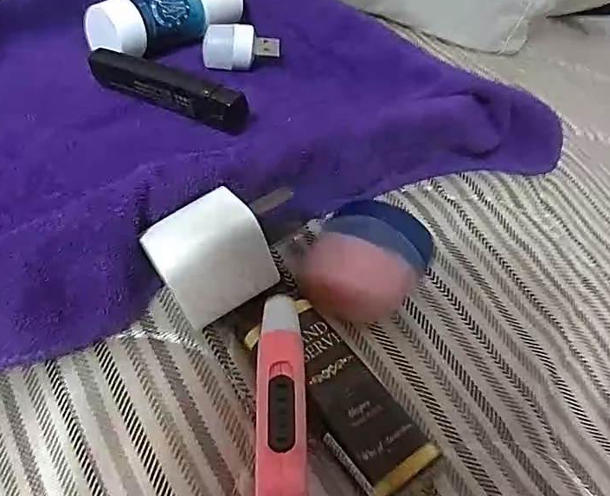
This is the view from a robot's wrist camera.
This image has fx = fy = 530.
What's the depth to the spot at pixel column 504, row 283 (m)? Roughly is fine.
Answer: 0.19 metres
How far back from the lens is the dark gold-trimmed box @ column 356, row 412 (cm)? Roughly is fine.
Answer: 13 centimetres
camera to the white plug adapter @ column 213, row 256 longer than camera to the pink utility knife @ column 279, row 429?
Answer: yes
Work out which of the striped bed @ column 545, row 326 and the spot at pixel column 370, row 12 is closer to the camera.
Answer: the striped bed @ column 545, row 326
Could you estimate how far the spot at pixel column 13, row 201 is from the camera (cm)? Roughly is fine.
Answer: 18 centimetres
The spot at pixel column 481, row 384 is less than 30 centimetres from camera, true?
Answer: yes
